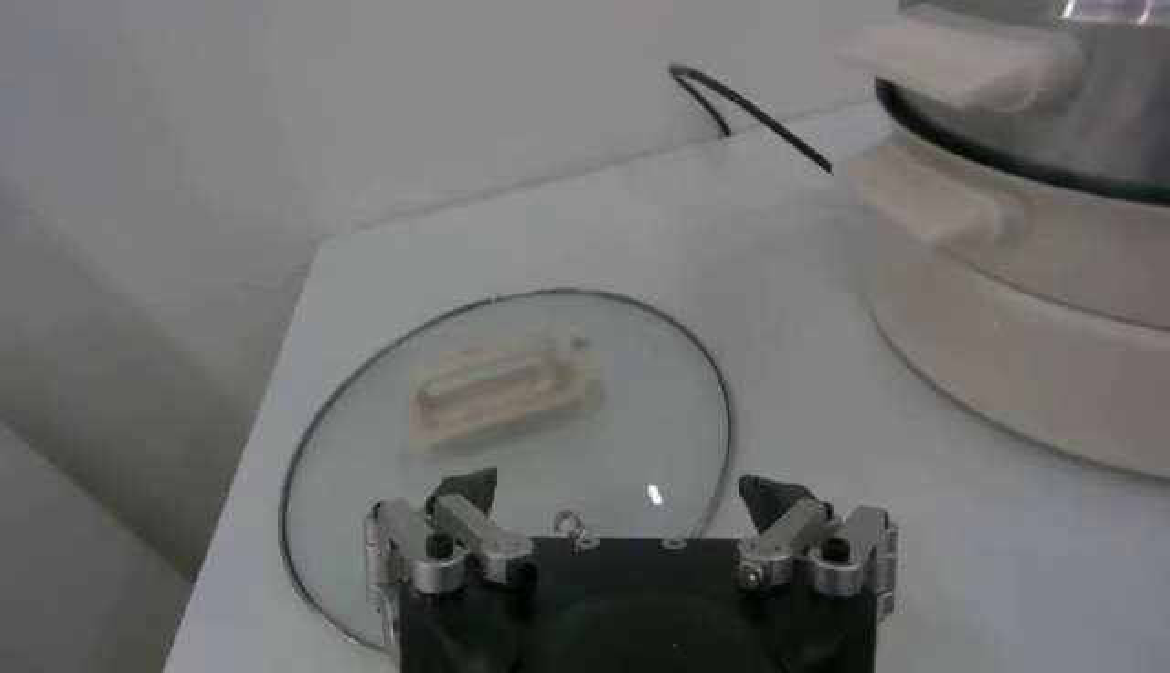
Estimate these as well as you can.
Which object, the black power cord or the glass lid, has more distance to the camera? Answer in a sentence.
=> It would be the black power cord.
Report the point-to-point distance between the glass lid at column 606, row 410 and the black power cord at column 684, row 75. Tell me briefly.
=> Best guess: 330 mm.
